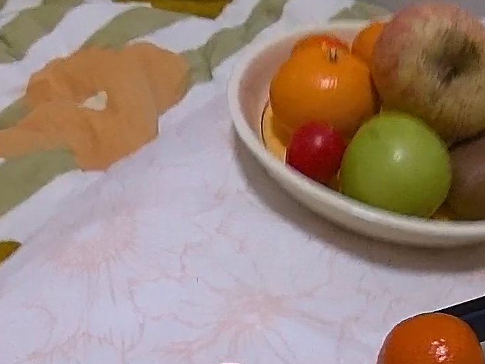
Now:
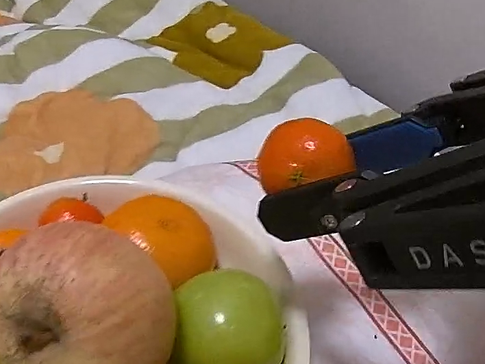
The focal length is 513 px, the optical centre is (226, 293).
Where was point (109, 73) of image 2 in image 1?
[109, 26]
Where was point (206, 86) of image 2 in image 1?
[199, 19]
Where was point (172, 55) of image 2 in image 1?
[149, 5]
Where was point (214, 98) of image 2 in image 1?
[212, 26]
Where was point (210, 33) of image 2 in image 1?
out of view
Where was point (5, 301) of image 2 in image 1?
[429, 48]
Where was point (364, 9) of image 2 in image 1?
out of view
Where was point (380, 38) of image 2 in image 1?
out of view
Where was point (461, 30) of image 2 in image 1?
out of view
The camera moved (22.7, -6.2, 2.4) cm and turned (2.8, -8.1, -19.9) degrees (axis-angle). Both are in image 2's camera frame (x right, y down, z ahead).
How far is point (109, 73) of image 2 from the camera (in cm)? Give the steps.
Same point in image 1: (109, 26)
Lens distortion: too large to triangulate
Depth ≈ 67.7 cm
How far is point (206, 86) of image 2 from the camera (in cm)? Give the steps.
Same point in image 1: (199, 19)
Lens distortion: too large to triangulate
Depth ≈ 69.9 cm
